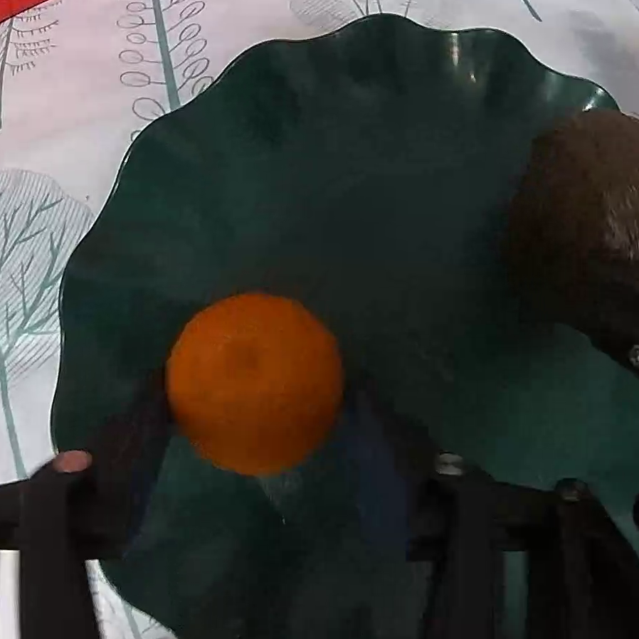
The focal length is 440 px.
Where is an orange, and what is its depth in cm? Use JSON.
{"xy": [255, 376], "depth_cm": 9.6}
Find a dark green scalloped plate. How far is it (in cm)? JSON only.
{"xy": [346, 171], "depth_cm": 13.7}
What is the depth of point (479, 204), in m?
0.13
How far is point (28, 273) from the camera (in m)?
0.15
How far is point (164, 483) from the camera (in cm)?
11.6
